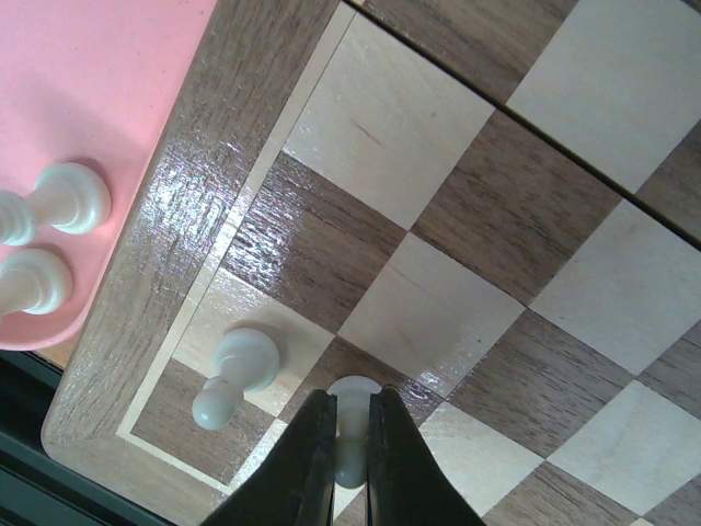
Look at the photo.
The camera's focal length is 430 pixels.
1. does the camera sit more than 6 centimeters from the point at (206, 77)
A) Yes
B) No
A) Yes
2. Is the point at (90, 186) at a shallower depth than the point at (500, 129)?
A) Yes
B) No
B) No
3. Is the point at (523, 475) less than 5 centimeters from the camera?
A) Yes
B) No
B) No
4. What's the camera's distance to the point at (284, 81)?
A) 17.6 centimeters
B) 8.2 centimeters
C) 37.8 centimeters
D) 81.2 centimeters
B) 8.2 centimeters
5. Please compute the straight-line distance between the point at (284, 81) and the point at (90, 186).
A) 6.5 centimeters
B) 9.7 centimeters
A) 6.5 centimeters
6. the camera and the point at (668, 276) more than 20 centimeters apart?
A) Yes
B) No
B) No
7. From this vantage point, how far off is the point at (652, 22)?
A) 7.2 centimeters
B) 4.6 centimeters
A) 7.2 centimeters
